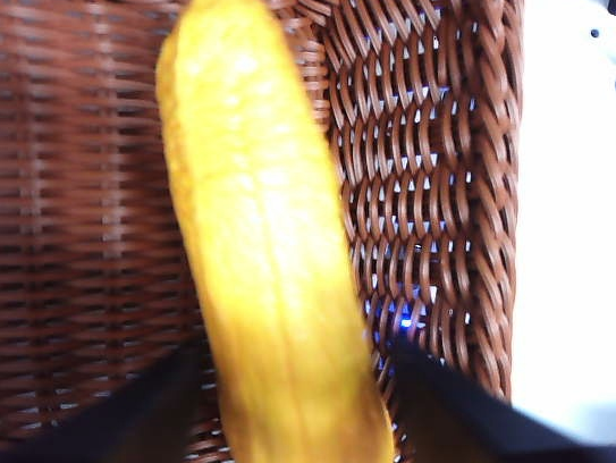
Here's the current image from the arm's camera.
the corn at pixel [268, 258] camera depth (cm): 11.3
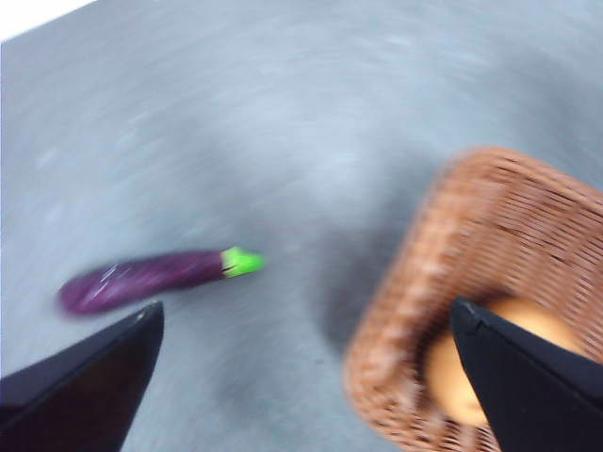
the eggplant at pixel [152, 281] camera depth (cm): 36.5
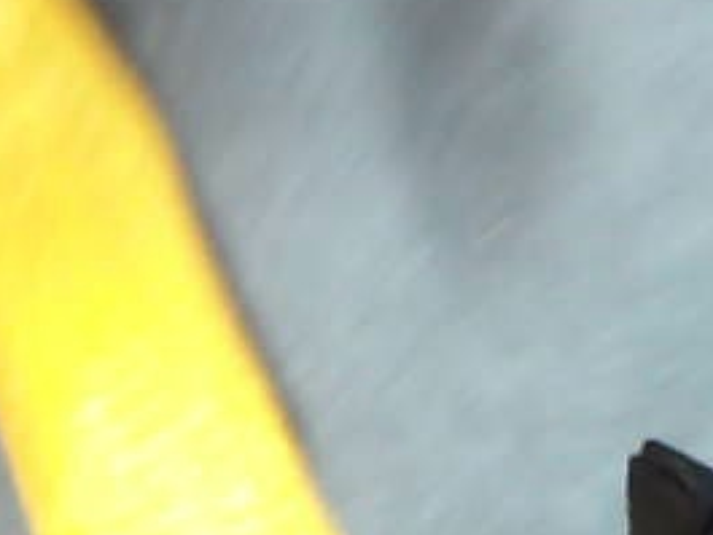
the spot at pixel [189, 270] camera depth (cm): 17.8
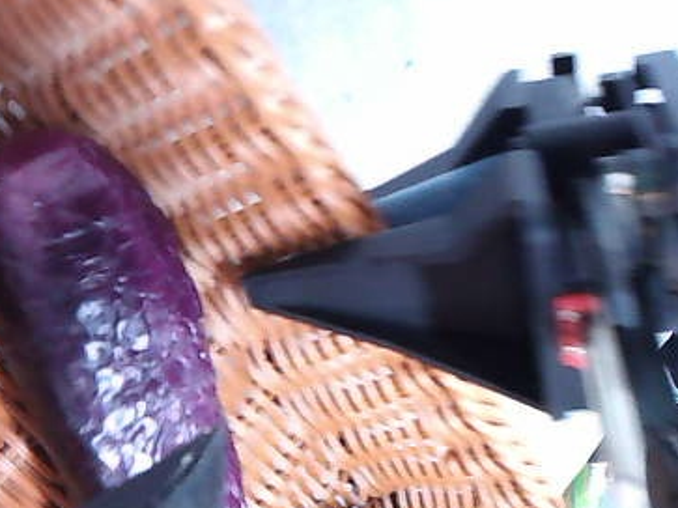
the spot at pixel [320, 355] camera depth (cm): 25.7
